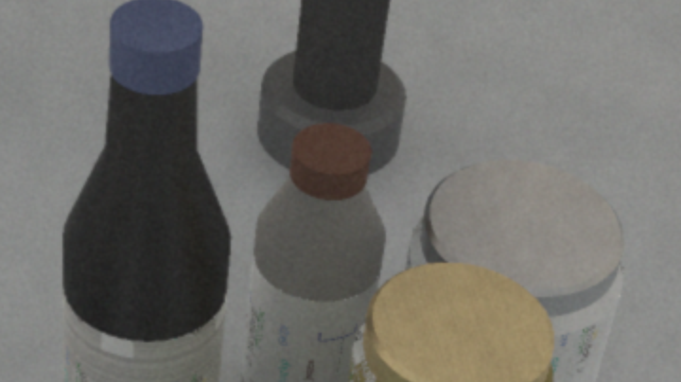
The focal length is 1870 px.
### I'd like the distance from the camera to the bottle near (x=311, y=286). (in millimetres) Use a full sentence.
In camera coordinates, the bottle near (x=311, y=286) has a depth of 721 mm.

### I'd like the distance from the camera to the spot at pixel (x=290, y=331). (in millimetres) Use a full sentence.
In camera coordinates, the spot at pixel (x=290, y=331) has a depth of 739 mm.

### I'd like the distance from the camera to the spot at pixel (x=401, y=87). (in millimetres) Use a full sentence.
In camera coordinates, the spot at pixel (x=401, y=87) has a depth of 913 mm.

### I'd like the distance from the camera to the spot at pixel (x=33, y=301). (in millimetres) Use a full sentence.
In camera coordinates, the spot at pixel (x=33, y=301) has a depth of 825 mm.

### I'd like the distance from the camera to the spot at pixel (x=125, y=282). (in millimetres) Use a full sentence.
In camera coordinates, the spot at pixel (x=125, y=282) has a depth of 639 mm.

